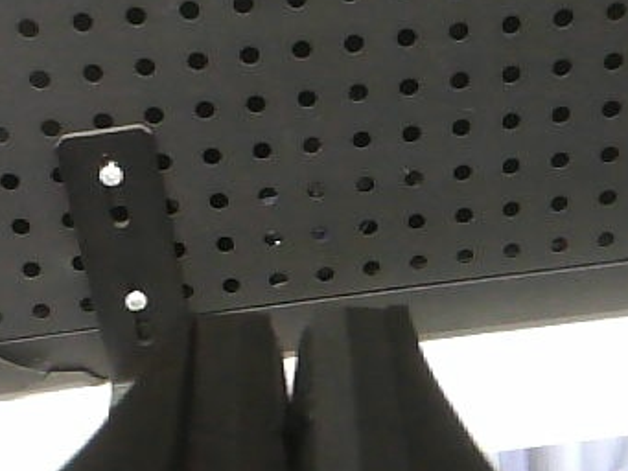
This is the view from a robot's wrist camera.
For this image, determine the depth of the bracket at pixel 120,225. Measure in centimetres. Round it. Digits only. 29
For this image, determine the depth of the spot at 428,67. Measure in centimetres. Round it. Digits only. 27
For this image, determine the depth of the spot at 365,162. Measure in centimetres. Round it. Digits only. 28
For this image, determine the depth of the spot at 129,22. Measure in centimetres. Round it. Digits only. 26
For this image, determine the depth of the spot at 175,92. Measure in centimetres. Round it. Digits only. 27
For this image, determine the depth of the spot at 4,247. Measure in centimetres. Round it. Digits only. 29
